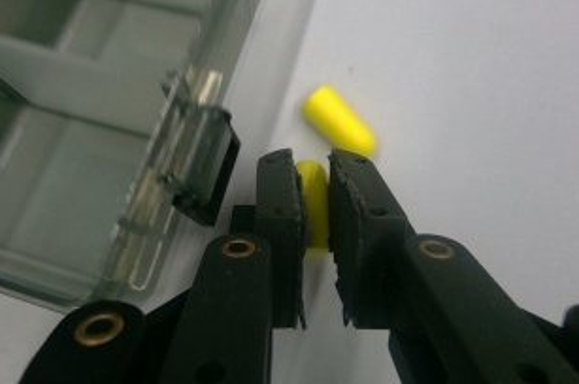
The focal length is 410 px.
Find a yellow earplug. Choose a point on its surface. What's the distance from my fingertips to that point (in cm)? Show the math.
Where the fingertips would meet: at (310, 185), depth ~ 11.4 cm
Yellow earplug: at (329, 113), depth ~ 12.3 cm
Forward = object depth - fingertip depth = 12.3 - 11.4 = 0.9 cm
Right of the fingertips ~ 0.7 cm
Down from the fingertips ~ -2.1 cm
Straight-line distance = sqrt(forward**2 + right**2 + down**2) = sqrt(0.9**2 + 0.7**2 + (-2.1)**2) = 2.4 cm
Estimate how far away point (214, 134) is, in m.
0.102
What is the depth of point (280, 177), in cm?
8.9
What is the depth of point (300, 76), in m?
0.140
